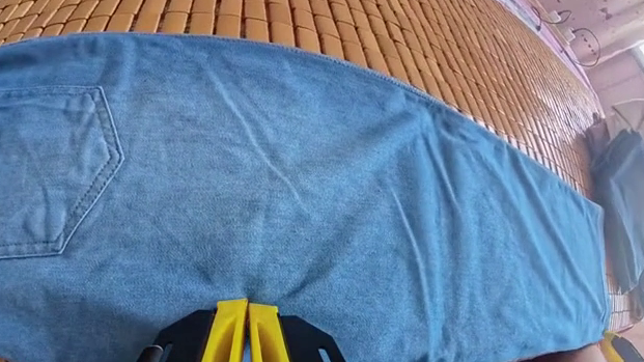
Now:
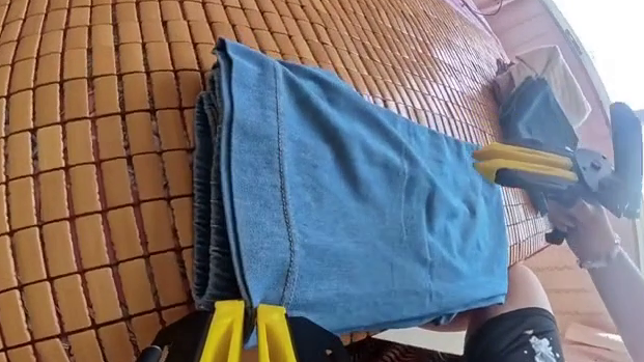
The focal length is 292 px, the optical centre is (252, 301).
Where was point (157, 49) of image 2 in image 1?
[202, 19]
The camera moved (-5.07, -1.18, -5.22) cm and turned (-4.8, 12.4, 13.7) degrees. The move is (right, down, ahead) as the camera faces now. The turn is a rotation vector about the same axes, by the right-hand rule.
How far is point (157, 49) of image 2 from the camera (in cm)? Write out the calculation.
Same point in image 1: (202, 19)
Lens distortion: too large to triangulate
Depth by eye ≈ 18.9 cm
